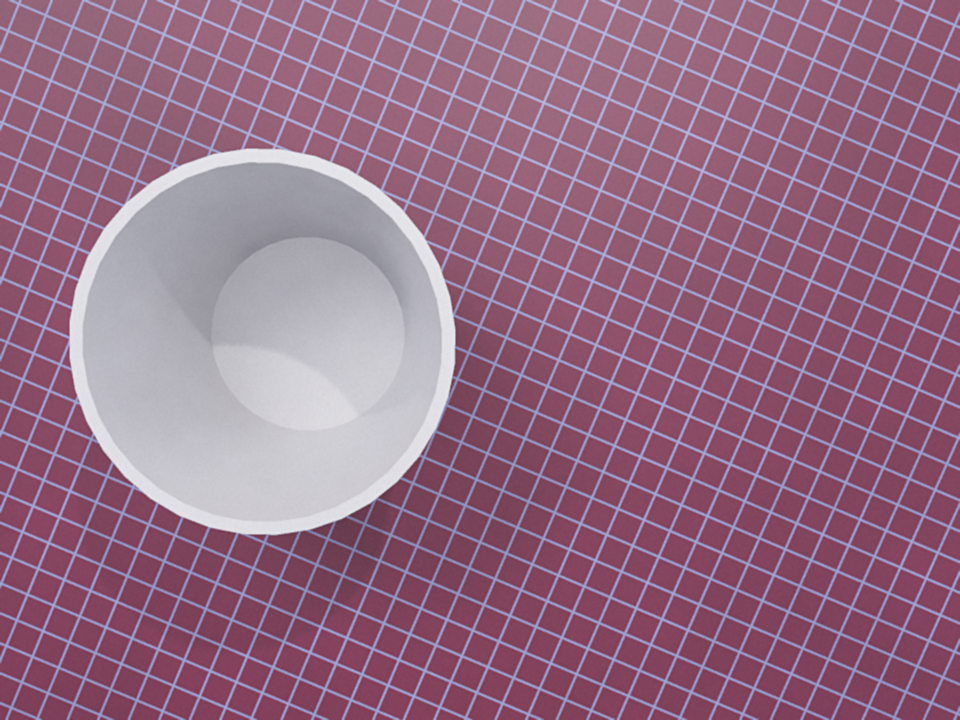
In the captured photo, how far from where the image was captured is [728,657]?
362 millimetres

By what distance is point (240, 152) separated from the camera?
0.277m

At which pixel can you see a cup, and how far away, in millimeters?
(262,341), 353 millimeters

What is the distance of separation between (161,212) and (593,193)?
0.427ft

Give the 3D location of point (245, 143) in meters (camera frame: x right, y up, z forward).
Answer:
(-0.069, 0.064, 0.354)

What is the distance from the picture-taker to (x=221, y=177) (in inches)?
11.20

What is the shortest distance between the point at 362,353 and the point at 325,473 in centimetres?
5.3

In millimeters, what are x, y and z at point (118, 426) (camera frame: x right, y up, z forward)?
(-86, -16, 286)

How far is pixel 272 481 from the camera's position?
1.014ft

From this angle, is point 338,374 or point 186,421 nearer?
point 186,421

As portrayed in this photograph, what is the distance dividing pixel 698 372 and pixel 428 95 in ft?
0.376

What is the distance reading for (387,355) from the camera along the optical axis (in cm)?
35.3

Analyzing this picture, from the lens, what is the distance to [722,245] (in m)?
0.356

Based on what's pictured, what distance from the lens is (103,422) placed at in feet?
0.920

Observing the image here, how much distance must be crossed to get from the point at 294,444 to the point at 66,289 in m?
0.085

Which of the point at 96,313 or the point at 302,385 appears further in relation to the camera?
the point at 302,385

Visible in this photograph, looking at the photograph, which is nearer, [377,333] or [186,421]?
[186,421]

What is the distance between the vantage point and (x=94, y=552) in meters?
0.360
